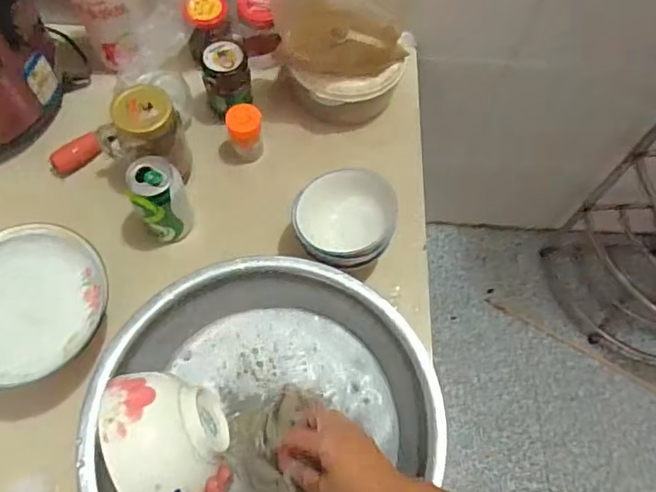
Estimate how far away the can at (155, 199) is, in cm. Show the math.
Edges: (145, 156), (174, 242)
Real size ≈ 11.5 cm
Size in the image = √((174 − 145)² + (242 − 156)²) = 91 px
Focal length ≈ 550 px
Depth = focal length × real size ÷ size in the image = 550 × 11.5 ÷ 91 = 69.5 cm
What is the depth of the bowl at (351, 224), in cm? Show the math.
Edges: (291, 218), (397, 218)
Real size ≈ 12.9 cm
Size in the image = 397 − 291 = 106 px
Depth = focal length × real size ÷ size in the image = 550 × 12.9 ÷ 106 = 66.9 cm
